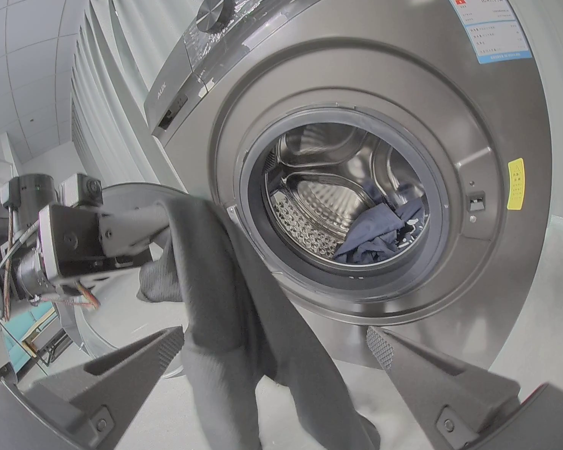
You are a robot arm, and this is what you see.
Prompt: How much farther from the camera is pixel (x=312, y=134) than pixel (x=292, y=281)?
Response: roughly 10.9 cm

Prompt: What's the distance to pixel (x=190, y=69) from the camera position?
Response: roughly 22.8 cm

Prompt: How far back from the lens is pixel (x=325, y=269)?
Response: roughly 41.5 cm

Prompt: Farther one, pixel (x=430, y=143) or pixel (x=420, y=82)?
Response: pixel (x=430, y=143)

